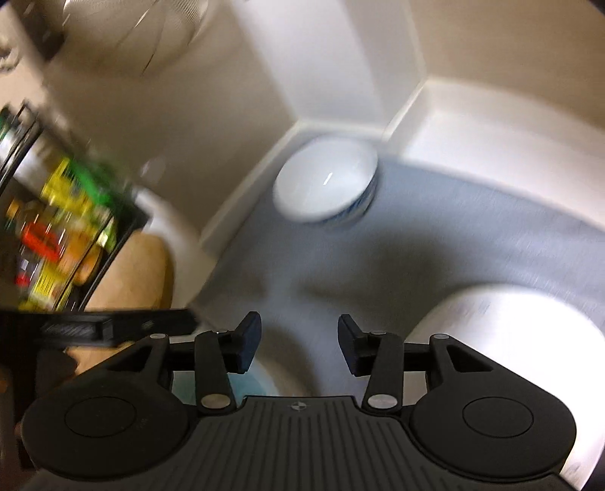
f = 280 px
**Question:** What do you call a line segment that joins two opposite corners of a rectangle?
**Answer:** It is called a diagonal.

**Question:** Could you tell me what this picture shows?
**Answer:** A black two-fingered gripper reaches over a grey-blue mat with a small bowl and a large white plate, while a dark rack of colourful bottles stands to the left.

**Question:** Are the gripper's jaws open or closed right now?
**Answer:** Open

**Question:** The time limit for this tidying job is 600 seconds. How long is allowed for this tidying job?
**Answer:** 600 seconds

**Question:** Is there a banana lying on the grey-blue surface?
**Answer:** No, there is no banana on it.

**Question:** Checking: how far is pixel (441, 206) from my camera right now? Measure in centimetres.
**Answer:** 28.9

